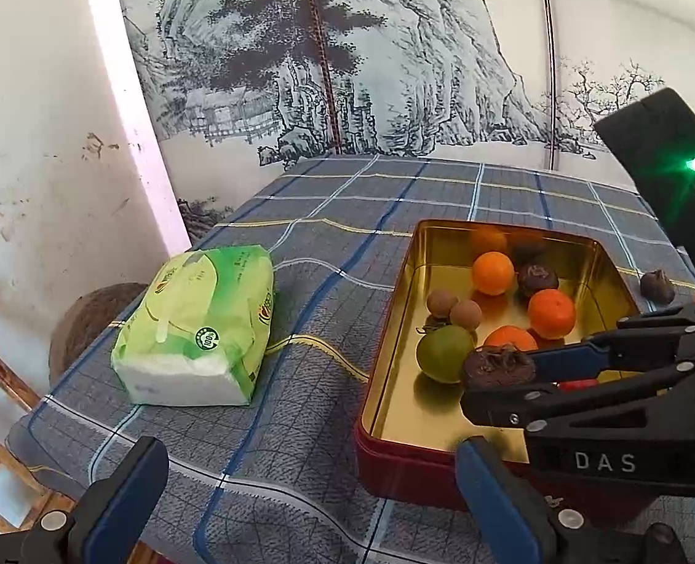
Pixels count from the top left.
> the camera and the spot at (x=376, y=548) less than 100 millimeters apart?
No.
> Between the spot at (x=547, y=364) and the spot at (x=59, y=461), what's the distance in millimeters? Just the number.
345
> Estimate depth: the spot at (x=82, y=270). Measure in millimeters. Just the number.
792
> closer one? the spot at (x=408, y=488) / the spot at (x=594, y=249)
spot at (x=408, y=488)
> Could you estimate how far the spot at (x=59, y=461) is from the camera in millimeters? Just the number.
207
